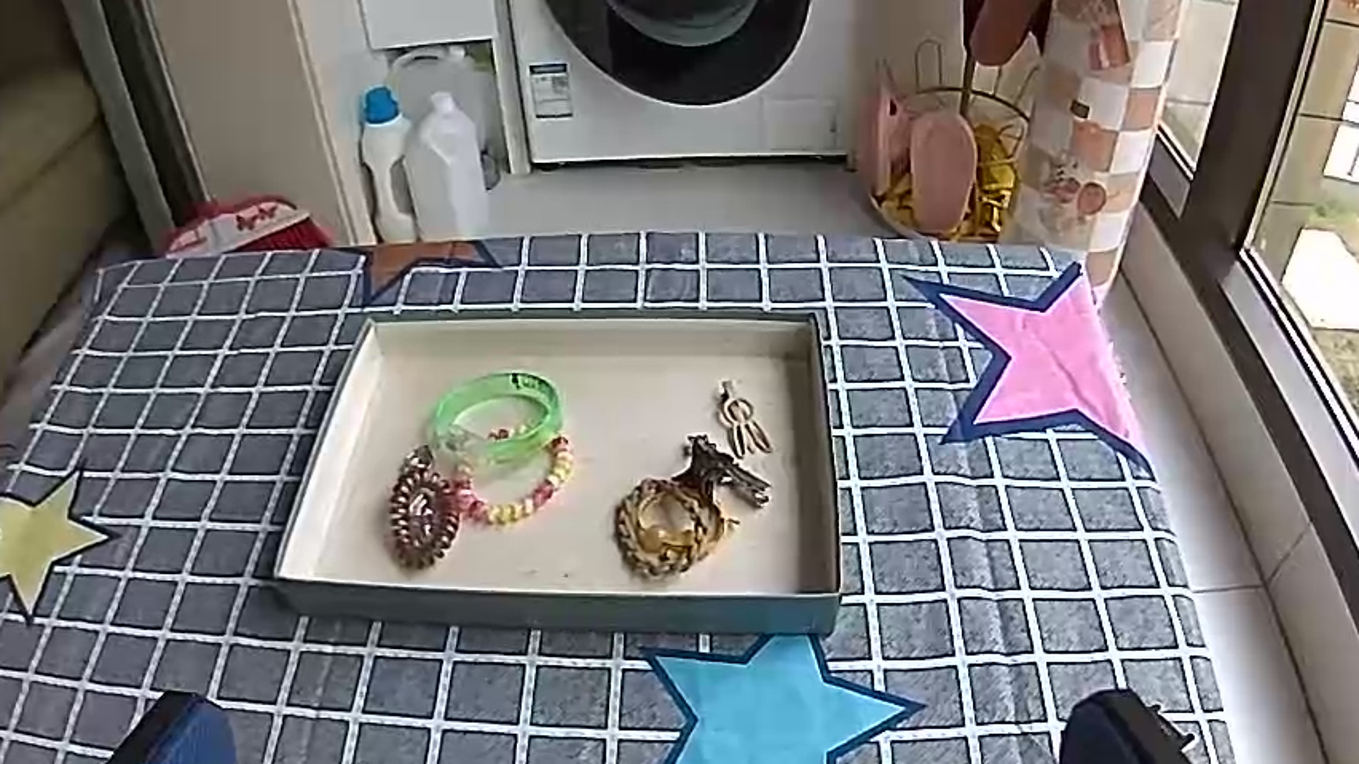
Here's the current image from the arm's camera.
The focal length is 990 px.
Which lies at the greater depth: the blue star near (x=771, y=718) or the pink star near (x=1055, y=374)?
pink star

Give your best guess for how wide the shallow rectangular tray is. Report lengths in centimetres. No need to be exact. Leave out the unit.
30

How far is the shallow rectangular tray from where the picture was taken? Report lengths in centimetres. No need to be exact. Leave out the unit.
61

Determine the distance from the pink star near (x=1055, y=374) to the shallow rectangular tray near (x=638, y=380). Report lengths in centimetres. No need to be exact. Leave out the unit.
27

